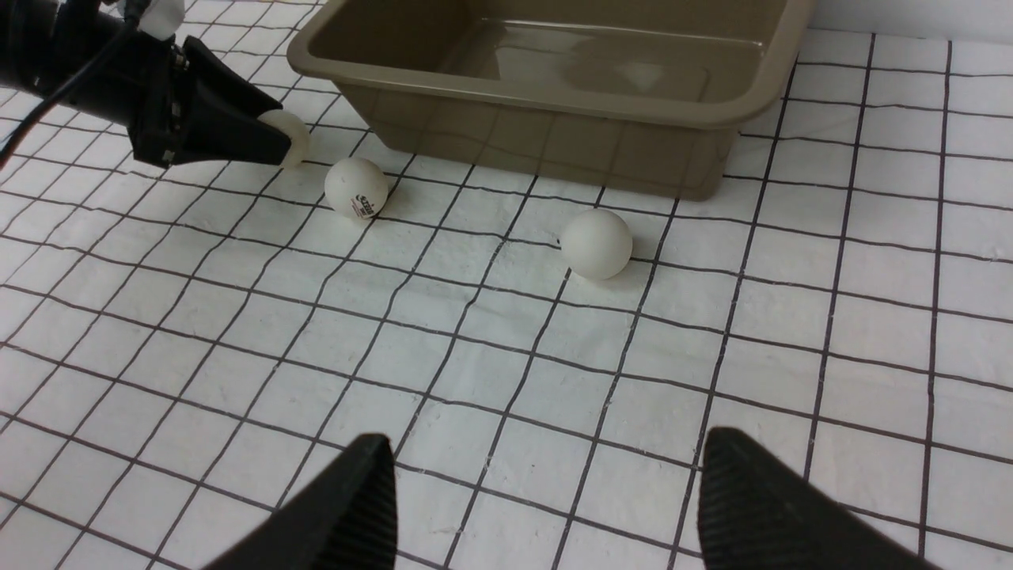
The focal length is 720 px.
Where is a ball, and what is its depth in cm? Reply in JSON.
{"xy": [596, 240], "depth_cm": 39.1}
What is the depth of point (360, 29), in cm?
50.3
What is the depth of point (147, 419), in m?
0.41
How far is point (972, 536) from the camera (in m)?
0.29
